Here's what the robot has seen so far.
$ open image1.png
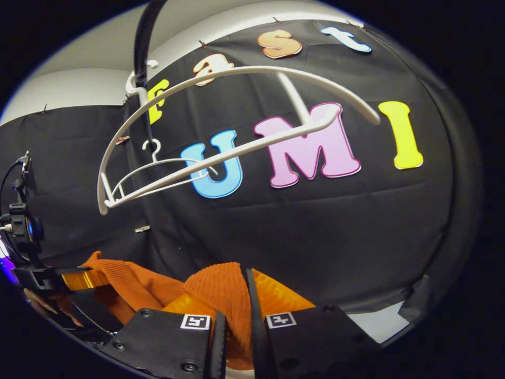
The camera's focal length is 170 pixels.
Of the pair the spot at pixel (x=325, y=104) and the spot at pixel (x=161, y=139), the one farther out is the spot at pixel (x=161, y=139).
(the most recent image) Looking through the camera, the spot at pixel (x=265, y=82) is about 55.3 cm away.
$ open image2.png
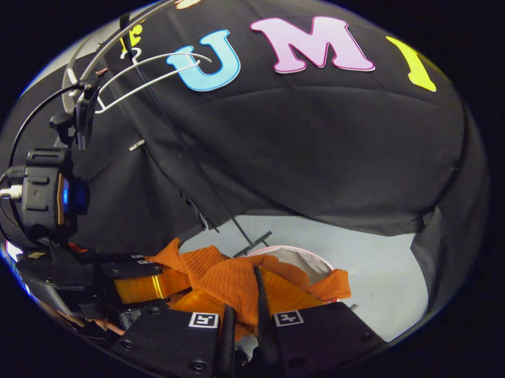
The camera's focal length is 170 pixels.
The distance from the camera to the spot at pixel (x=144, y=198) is 100.9 cm.
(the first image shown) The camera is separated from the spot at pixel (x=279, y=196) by 63.2 cm.
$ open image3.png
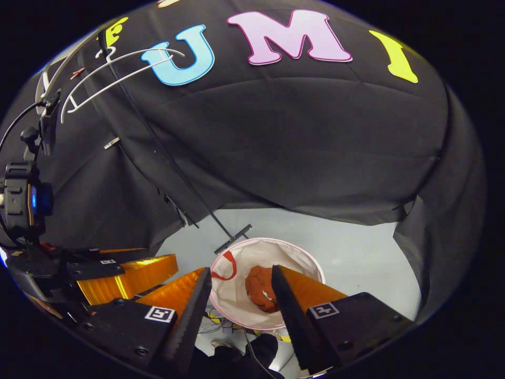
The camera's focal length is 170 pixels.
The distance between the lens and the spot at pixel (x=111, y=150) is 69.8 cm.
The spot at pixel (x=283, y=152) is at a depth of 65.7 cm.
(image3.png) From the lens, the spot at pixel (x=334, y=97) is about 41.5 cm away.
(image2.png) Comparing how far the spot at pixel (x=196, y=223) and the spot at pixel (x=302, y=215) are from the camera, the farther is the spot at pixel (x=196, y=223).
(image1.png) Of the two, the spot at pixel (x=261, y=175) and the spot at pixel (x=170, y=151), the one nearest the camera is the spot at pixel (x=261, y=175).
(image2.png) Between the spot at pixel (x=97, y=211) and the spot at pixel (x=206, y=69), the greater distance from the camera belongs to the spot at pixel (x=97, y=211).
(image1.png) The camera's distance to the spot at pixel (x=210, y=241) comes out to 80.9 cm.
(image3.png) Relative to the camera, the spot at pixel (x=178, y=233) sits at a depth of 139.5 cm.
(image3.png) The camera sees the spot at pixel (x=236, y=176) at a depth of 85.7 cm.
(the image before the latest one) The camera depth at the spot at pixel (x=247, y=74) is 44.9 cm.
